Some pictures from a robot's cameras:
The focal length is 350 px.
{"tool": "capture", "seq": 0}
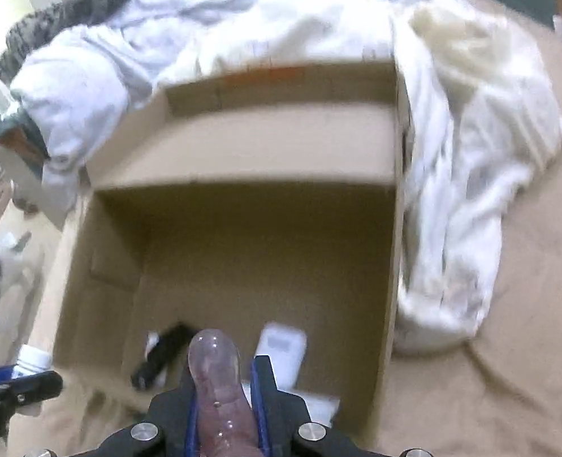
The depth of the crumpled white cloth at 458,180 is 13.6 inches.
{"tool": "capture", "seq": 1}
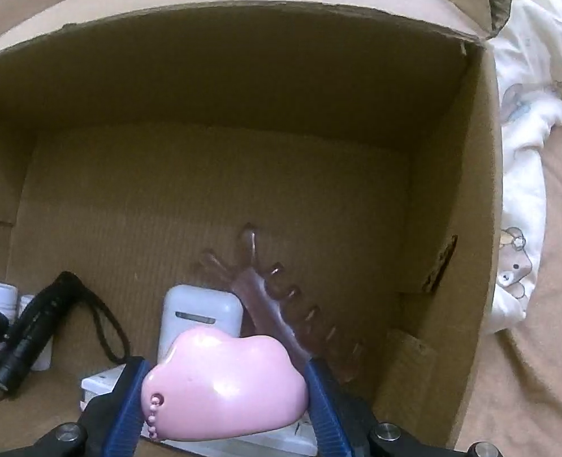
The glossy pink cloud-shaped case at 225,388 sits 3.6 inches from the camera.
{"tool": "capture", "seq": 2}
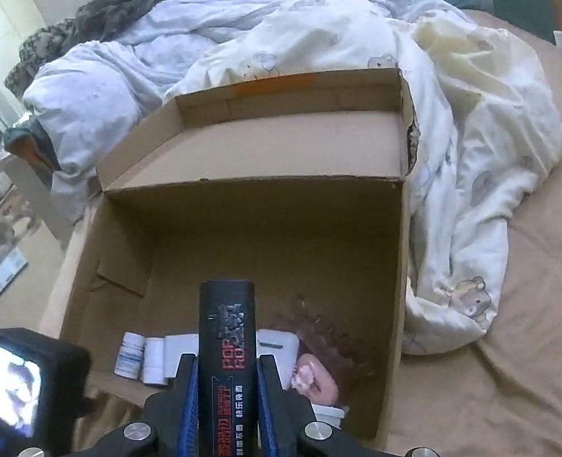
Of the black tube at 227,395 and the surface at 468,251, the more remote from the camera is the surface at 468,251.
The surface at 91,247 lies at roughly 11.8 inches from the camera.
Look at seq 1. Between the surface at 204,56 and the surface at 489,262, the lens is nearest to the surface at 489,262.
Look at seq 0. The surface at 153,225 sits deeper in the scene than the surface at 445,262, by 2.8 inches.
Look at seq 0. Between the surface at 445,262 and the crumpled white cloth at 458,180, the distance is 3.9 inches.
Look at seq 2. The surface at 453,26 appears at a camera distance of 15.8 inches.
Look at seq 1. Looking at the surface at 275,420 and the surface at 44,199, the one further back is the surface at 44,199.
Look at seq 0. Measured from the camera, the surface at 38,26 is 29.6 inches away.
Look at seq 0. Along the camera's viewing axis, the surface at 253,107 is 15.6 inches out.
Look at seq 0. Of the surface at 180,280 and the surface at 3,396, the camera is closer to the surface at 3,396.
